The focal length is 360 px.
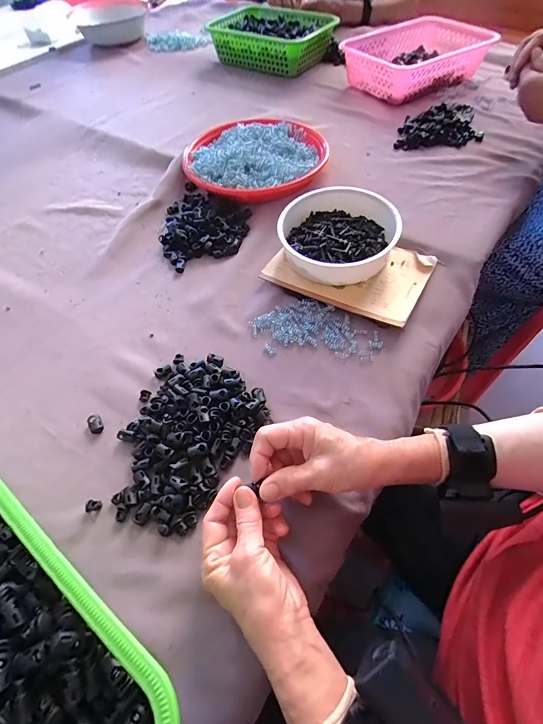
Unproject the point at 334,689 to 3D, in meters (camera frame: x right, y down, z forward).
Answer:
(0.041, 0.212, 0.234)

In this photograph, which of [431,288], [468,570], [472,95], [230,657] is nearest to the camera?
[230,657]

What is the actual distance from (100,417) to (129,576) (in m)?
0.17

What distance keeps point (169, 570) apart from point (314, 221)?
48.4cm

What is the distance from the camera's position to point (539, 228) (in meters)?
0.73

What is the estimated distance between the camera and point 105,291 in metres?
0.53

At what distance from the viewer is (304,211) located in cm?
55.4

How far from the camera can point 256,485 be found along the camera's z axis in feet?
1.03

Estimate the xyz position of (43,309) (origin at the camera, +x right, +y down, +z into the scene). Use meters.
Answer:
(-0.320, -0.073, 0.507)

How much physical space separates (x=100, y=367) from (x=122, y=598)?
25.4 cm

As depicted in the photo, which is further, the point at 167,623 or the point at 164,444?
the point at 164,444

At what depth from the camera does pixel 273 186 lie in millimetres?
576

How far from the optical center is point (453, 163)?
65.9 cm

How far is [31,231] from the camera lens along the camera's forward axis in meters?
0.61

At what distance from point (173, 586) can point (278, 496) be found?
120 mm

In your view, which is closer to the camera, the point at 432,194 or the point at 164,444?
the point at 164,444

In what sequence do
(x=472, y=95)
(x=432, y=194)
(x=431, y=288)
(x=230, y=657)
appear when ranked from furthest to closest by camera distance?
(x=472, y=95) → (x=432, y=194) → (x=431, y=288) → (x=230, y=657)

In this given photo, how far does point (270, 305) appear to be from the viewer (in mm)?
492

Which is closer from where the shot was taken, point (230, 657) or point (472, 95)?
point (230, 657)

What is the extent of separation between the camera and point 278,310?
0.49 meters

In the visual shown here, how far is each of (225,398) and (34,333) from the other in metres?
0.28

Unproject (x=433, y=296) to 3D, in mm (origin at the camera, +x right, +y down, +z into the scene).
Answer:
(217, -88, 484)

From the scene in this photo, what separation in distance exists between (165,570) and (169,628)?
1.66 inches
